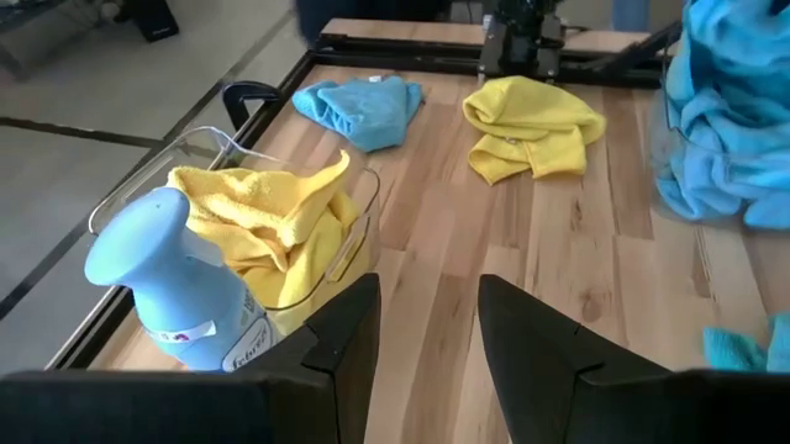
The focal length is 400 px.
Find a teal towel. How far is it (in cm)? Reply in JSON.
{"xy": [363, 109], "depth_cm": 58.0}
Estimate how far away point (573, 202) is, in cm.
48.3
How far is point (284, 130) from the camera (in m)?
0.620
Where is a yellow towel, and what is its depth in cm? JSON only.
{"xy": [541, 125], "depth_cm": 54.9}
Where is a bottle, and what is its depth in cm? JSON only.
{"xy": [204, 320], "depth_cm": 21.6}
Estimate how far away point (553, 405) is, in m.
0.067
